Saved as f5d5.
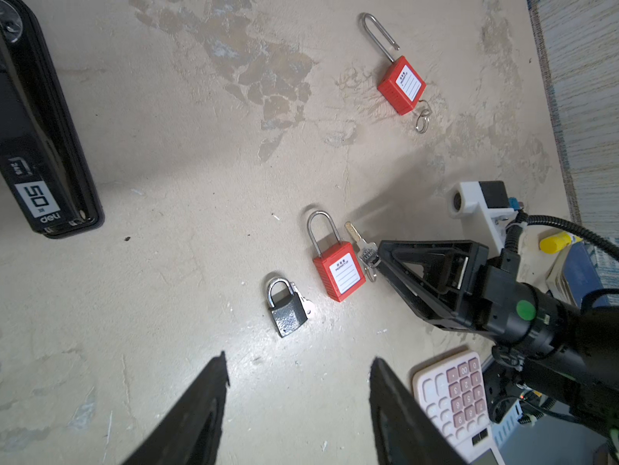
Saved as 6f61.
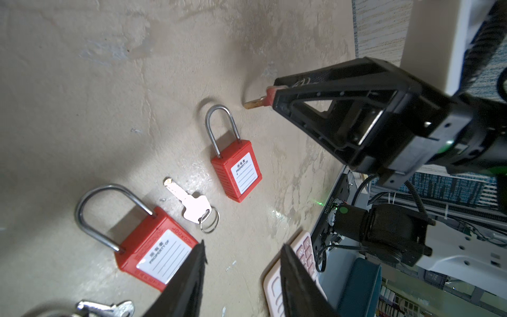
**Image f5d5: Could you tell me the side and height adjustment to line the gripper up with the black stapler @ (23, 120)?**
You'd go 15.4 cm left and 7.1 cm up.

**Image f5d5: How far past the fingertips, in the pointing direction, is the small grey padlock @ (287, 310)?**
About 12.6 cm.

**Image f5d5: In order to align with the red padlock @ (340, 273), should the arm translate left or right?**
Right, judging by the image.

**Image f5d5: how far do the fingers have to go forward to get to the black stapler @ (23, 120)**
I'd say 9.6 cm.

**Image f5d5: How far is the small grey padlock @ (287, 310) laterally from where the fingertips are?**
Looks like 0.9 cm left.

